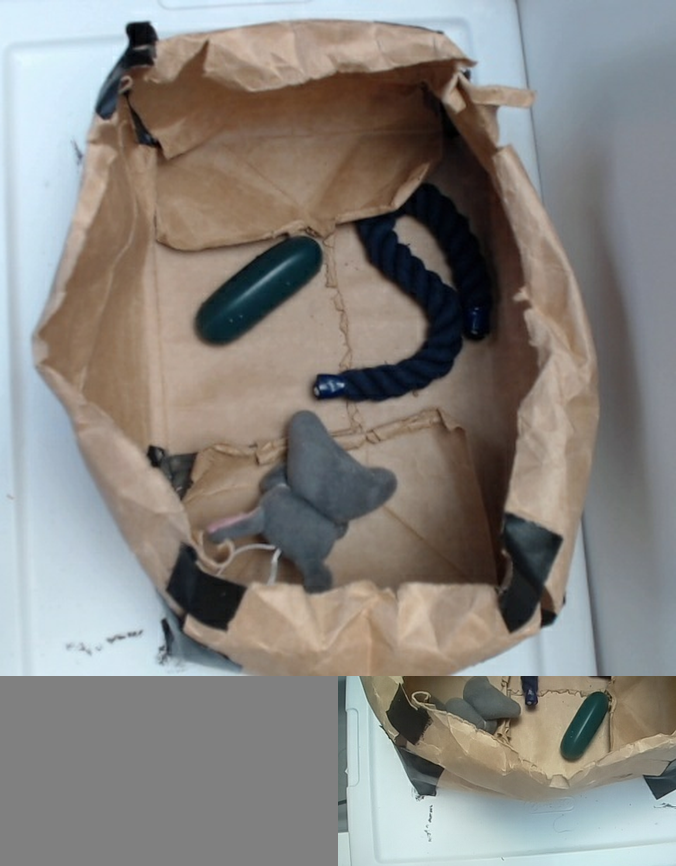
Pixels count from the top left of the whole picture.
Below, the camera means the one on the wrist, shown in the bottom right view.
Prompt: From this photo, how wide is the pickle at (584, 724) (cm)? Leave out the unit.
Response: 2.7

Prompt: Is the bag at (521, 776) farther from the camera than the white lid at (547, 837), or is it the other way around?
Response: white lid

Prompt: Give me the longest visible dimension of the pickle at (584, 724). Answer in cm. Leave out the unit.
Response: 7.5

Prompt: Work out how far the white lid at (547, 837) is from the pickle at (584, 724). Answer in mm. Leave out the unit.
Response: 114

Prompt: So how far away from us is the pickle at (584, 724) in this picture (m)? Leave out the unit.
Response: 0.270

